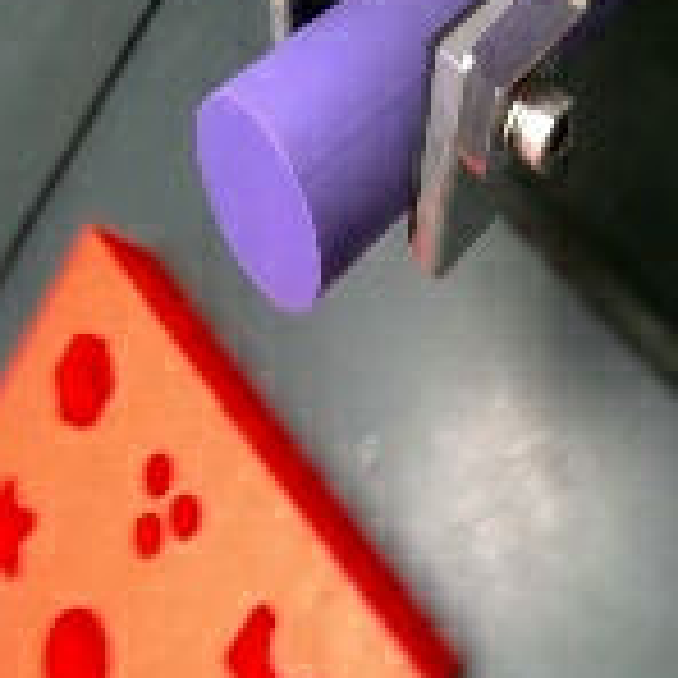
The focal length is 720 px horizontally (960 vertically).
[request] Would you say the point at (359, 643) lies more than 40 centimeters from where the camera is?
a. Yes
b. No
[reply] b
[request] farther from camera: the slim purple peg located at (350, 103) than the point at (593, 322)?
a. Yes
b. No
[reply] b
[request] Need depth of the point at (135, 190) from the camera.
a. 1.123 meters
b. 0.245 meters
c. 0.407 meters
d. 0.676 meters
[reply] c
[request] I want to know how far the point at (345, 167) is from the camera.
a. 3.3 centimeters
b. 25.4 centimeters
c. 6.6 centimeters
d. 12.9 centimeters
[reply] d
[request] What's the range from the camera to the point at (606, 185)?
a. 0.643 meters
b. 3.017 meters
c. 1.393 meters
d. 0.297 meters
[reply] d
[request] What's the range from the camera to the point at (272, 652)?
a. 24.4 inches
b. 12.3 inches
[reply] b
